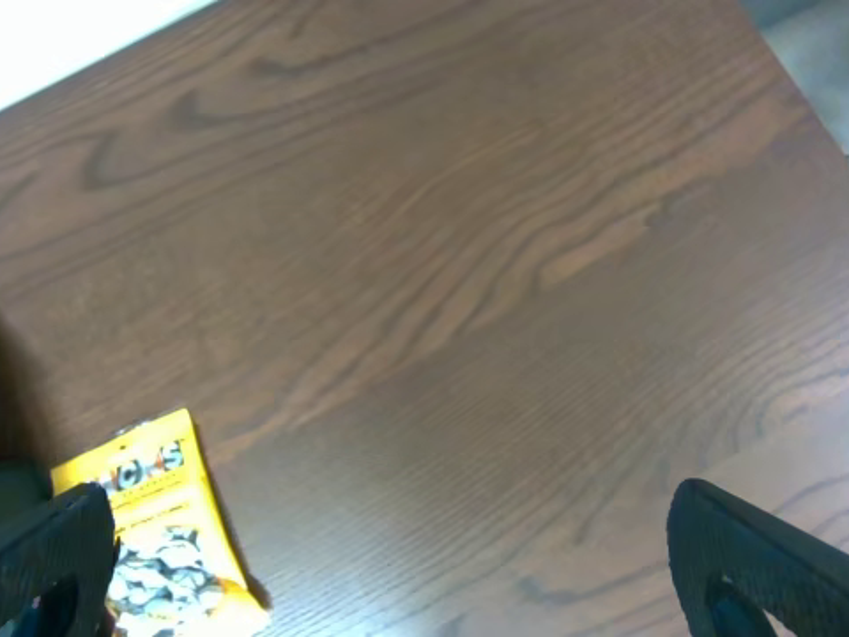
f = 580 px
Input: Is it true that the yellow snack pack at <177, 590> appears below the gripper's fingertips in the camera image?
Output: Yes.
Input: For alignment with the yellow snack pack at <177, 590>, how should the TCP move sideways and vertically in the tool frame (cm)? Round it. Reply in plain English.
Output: Pointing the fingers straight at the yellow snack pack at <177, 590> calls for a shift of 15 centimeters left and 28 centimeters down.
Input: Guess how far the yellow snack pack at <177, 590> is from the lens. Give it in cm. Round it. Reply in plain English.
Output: From the viewpoint of this photo, the yellow snack pack at <177, 590> is 41 centimeters away.
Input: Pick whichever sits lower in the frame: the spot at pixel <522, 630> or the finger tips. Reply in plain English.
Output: In the frame, the spot at pixel <522, 630> appears lower than the finger tips.
